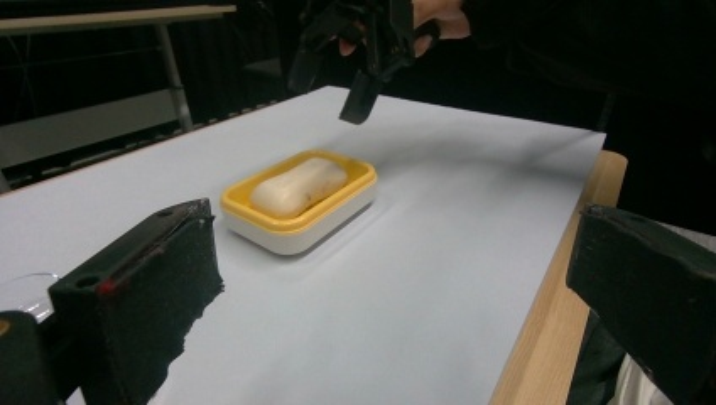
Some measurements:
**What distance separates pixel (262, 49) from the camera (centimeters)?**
about 218.4 cm

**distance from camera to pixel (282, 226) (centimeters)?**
about 27.4 cm

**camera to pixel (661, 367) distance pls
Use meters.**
about 0.067 m

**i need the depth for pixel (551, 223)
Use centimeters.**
about 32.9 cm

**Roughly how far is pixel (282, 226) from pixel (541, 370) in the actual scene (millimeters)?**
about 192 mm

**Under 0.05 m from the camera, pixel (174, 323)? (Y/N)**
N

